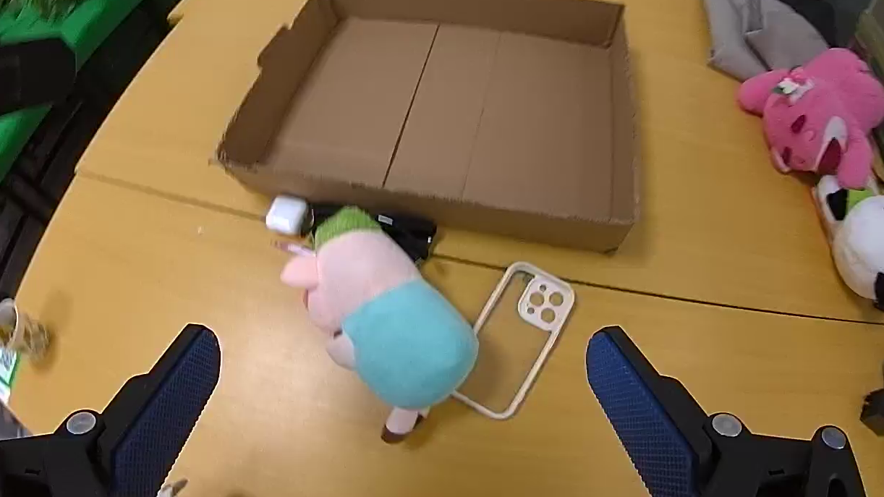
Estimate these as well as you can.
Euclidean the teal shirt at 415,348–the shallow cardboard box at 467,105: 32.5 cm
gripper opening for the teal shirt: 9.4 cm
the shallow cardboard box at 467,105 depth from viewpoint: 54.4 cm
